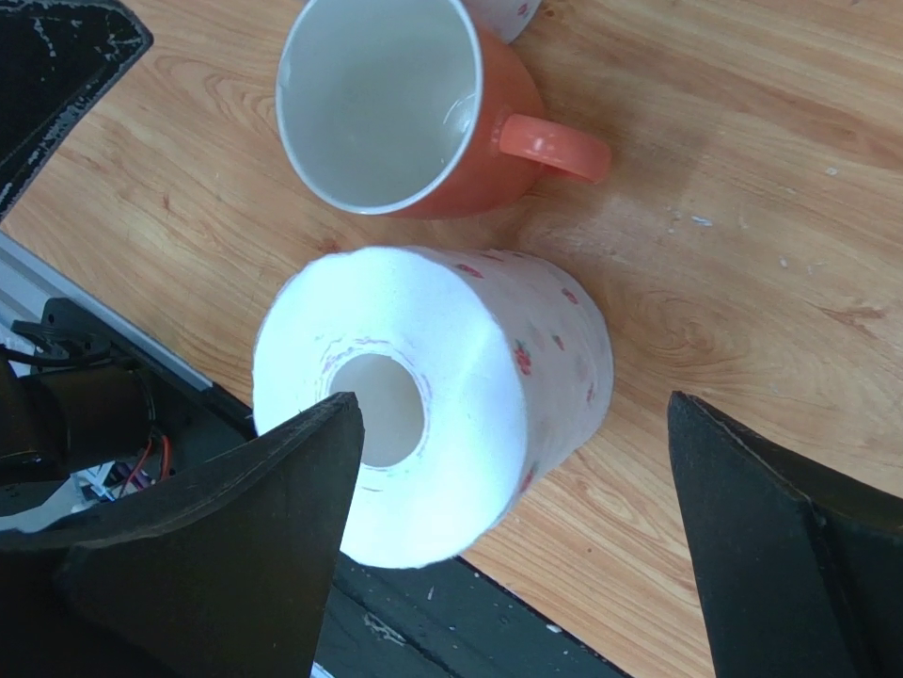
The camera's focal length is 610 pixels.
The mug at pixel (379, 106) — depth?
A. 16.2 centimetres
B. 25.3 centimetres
B
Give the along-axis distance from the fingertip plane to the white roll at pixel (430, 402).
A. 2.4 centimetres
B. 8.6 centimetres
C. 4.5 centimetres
A
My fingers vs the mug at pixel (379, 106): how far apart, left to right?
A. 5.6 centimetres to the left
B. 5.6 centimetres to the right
A
